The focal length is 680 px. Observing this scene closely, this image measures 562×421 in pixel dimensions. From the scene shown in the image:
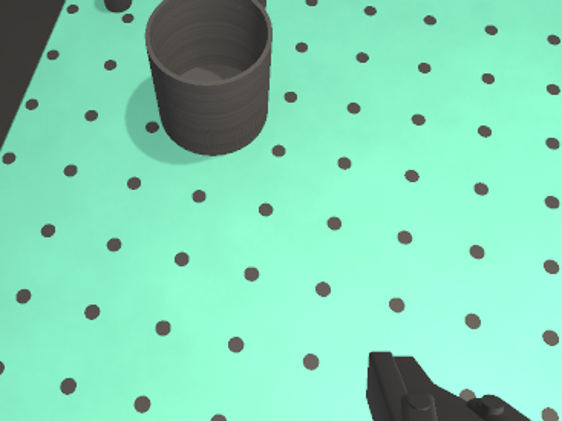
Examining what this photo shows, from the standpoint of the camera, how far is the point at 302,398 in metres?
0.43

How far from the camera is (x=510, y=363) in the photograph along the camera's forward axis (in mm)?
452

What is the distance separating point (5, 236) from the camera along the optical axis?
1.530 ft

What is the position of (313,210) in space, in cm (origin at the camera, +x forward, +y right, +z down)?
(48.7, 2.2, 0.0)

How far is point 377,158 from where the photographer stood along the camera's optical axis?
19.98 inches

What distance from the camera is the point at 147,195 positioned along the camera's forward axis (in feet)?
1.59

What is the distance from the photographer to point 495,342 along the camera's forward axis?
17.98 inches

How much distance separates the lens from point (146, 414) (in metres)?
0.42

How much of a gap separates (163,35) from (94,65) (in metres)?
0.09

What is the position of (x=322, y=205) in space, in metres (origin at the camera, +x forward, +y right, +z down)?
(0.489, 0.029, -0.004)

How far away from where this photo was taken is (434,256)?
1.569ft
